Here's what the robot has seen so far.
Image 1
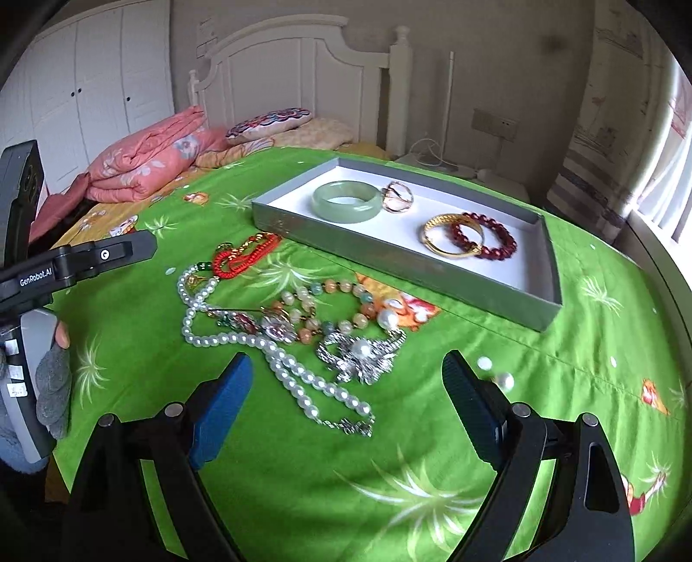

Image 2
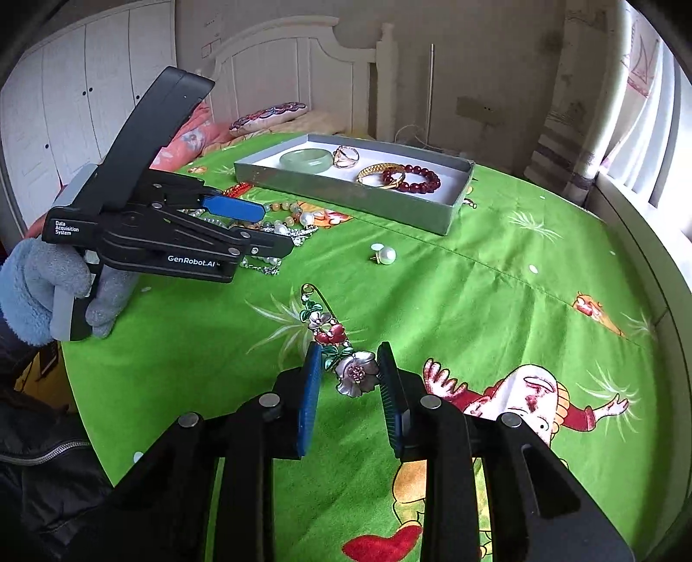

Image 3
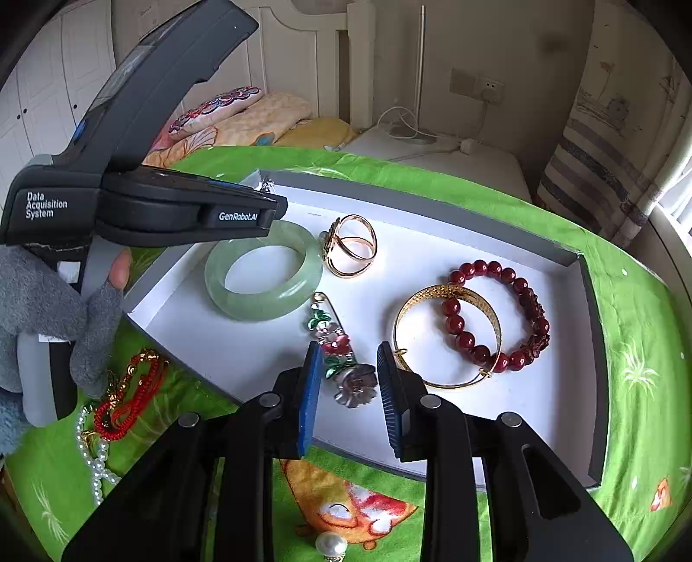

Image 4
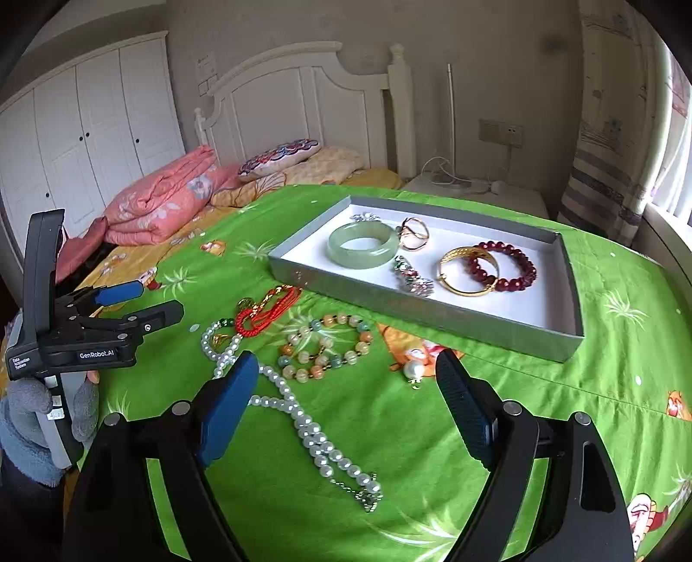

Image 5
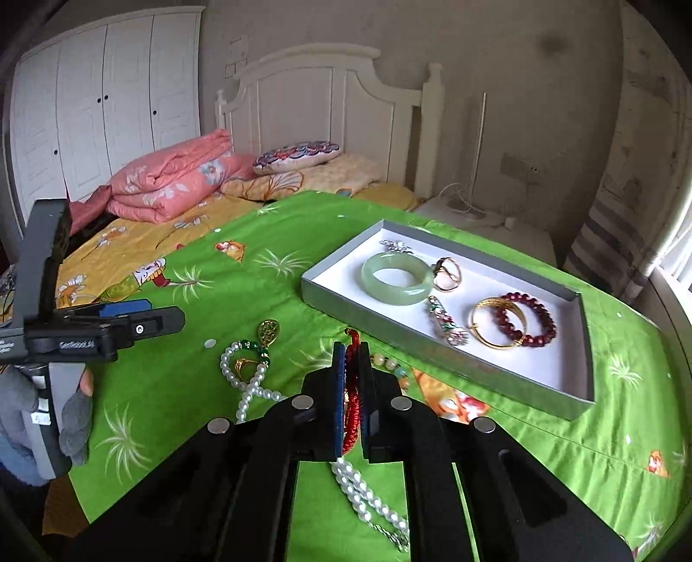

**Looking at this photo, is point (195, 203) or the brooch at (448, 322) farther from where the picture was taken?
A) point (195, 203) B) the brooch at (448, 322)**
A

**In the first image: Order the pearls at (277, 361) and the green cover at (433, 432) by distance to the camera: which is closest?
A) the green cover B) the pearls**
A

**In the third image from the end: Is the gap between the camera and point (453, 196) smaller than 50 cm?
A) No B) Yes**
B

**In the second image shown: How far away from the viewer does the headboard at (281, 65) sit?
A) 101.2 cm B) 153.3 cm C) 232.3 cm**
A

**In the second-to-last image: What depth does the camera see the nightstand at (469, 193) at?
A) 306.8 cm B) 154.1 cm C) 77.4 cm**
C

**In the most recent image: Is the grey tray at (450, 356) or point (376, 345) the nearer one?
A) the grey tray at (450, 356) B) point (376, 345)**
A

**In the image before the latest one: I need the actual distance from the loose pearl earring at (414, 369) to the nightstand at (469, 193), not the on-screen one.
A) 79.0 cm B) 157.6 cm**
A

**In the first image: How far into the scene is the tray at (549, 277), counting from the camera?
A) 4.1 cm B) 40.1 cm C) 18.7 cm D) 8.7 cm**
C

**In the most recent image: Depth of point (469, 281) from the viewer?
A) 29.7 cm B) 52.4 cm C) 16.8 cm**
A

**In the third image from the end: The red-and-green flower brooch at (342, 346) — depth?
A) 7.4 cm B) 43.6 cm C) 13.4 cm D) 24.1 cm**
C

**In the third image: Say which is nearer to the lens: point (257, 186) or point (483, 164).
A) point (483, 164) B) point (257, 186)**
B

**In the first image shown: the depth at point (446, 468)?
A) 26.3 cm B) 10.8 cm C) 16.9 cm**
B

